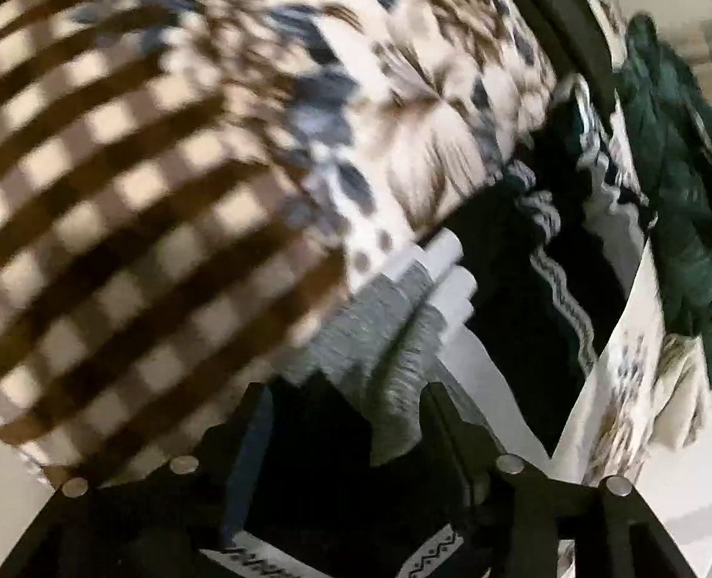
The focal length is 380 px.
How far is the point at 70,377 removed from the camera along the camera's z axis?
0.331 ft

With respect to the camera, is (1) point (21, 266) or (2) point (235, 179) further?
(2) point (235, 179)

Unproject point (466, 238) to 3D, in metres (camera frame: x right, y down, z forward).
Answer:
(0.065, -0.030, 0.216)

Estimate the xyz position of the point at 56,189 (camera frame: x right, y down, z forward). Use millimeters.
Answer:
(-105, -35, 99)

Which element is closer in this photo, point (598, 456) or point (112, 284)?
point (112, 284)

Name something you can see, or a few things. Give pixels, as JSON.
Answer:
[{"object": "dark garment", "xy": [328, 497]}, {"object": "dark green jacket", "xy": [677, 159]}]

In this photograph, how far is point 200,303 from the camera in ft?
0.431

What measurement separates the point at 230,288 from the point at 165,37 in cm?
11.4

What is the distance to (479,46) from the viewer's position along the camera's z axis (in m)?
0.255

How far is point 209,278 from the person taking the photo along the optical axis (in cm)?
13.4

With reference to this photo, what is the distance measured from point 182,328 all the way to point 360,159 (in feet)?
0.375

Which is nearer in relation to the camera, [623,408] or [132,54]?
[132,54]

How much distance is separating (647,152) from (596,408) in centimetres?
47.3

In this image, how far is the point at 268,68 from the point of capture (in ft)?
0.492

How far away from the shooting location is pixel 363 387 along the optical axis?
0.167 metres

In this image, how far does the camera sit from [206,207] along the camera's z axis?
0.438ft

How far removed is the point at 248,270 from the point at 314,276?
0.030m

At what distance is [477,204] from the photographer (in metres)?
0.227
